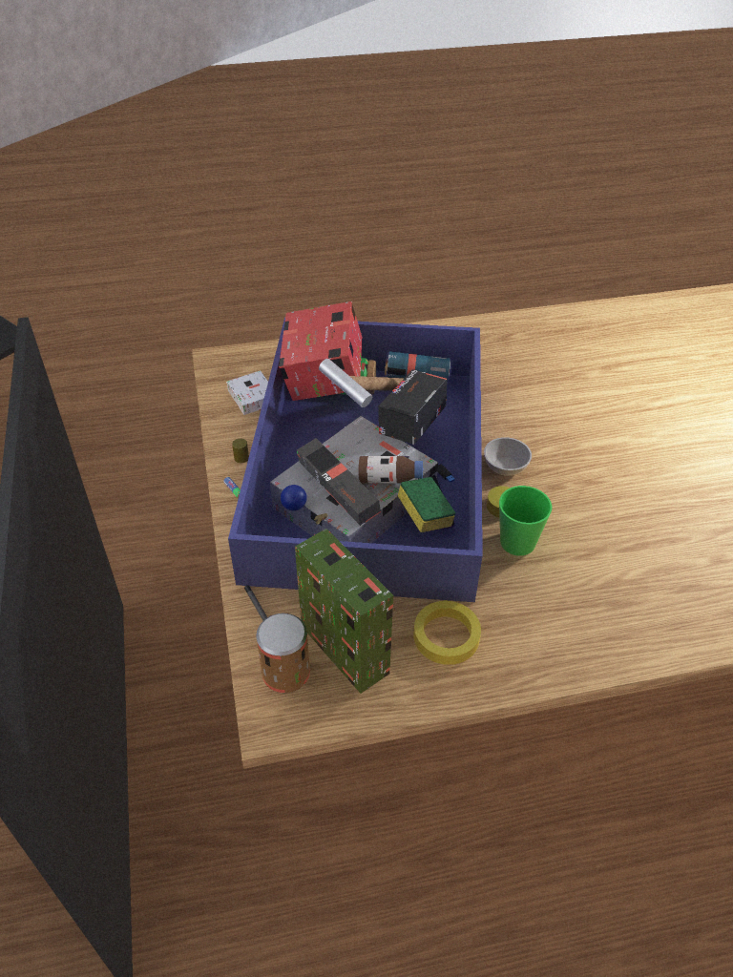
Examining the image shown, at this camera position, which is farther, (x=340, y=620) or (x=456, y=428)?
(x=456, y=428)

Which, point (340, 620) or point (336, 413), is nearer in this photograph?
point (340, 620)

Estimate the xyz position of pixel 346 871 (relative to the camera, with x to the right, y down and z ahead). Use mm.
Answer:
(-45, 875, 1981)

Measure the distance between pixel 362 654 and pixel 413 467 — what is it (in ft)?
1.24

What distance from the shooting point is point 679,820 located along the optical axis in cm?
206.9

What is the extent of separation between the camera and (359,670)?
1.27 metres

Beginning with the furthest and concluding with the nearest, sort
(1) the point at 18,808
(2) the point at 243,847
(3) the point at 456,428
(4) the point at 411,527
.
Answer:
1. (2) the point at 243,847
2. (3) the point at 456,428
3. (4) the point at 411,527
4. (1) the point at 18,808

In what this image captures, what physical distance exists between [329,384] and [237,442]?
207 millimetres

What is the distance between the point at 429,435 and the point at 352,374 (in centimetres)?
20.4

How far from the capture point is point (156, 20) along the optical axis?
4.85m

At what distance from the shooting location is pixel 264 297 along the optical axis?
3.57 meters

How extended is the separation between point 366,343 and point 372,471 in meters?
0.42

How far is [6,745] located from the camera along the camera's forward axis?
3.931ft

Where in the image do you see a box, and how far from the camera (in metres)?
(339,482), 1.473 metres

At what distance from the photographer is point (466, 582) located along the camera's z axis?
1.40 meters

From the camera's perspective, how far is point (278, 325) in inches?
135.23

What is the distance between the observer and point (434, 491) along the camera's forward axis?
147.8cm

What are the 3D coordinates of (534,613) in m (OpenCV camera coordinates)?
(0.276, 0.204, 1.420)
